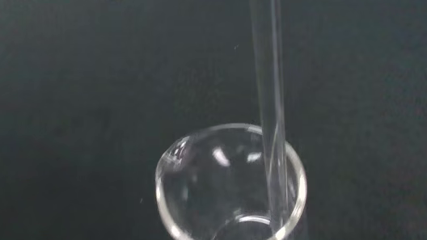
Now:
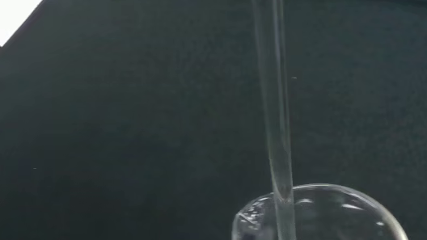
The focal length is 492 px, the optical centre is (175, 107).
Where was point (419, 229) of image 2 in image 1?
[337, 177]
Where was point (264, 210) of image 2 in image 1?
[185, 150]
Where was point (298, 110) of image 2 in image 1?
[237, 76]
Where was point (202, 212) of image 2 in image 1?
[145, 170]
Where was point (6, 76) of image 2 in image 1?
out of view
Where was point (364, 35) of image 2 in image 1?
[300, 7]
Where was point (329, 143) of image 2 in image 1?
[263, 105]
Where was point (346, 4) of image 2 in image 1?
out of view
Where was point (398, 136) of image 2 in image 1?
[324, 97]
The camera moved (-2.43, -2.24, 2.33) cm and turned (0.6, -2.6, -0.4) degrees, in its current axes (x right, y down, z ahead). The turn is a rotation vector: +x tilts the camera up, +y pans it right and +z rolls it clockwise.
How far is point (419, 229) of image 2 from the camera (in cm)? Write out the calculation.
Same point in image 1: (337, 177)
Lens distortion: small
Corrected for the turn = (337, 177) rotated by (-0.6, 2.6, 0.4) degrees = (362, 185)
Shift in x = 362 - 419 = -57 px
Pixels from centre = 362 - 175 = 187 px
Depth = (focal length * move right - pixels from centre * move ahead) / shift = (492 * (-2.43) - 187 * 2.33) / (-57) = (-1195.56 - 435.71) / (-57) = -1631.27 / (-57) = 28.6 cm
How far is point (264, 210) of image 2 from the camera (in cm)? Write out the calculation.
Same point in image 1: (185, 150)
Lens distortion: small
Corrected for the turn = (185, 150) rotated by (-0.6, 2.6, 0.4) degrees = (207, 155)
Shift in x = 207 - 264 = -57 px
Pixels from centre = 207 - 175 = 32 px
Depth = (focal length * move right - pixels from centre * move ahead) / shift = (492 * (-2.43) - 32 * 2.33) / (-57) = (-1195.56 - 74.56) / (-57) = -1270.12 / (-57) = 22.3 cm
